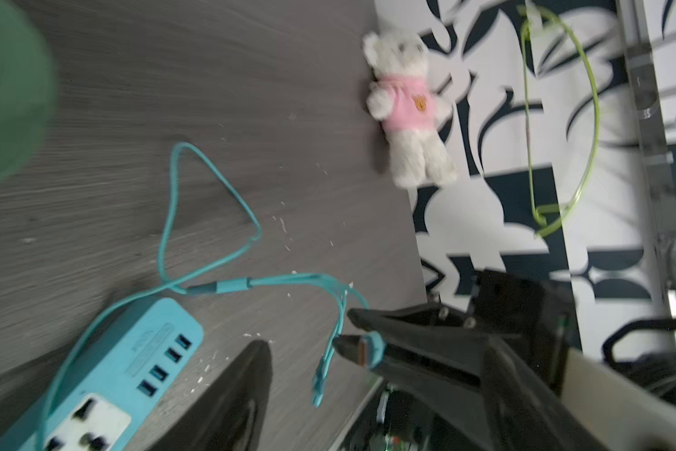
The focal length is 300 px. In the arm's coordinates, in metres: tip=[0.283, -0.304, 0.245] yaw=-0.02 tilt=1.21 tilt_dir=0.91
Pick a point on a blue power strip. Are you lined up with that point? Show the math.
Blue power strip: pixel (123, 374)
Where the gripper would land if lowered straight down: (91, 334)
Error right in the picture ~ 0.014 m
Error up in the picture ~ -0.022 m
Picture right, in the arm's axes = (cos(yaw), sin(yaw)) = (cos(-0.02), sin(-0.02)) = (1.000, -0.020)
Picture up, in the arm's axes = (-sin(yaw), cos(yaw)) = (0.020, 1.000)
Move = error right * picture right + error up * picture up = 0.014 * (1.000, -0.020) + (-0.022) * (0.020, 1.000) = (0.014, -0.022) m
Goal = tip + move = (0.283, -0.304) + (0.014, -0.022) = (0.297, -0.326) m
Length of the move = sqrt(0.014**2 + (-0.022)**2) = 0.026 m
Lined up (within 0.02 m)? 0.026 >= 0.02, so no
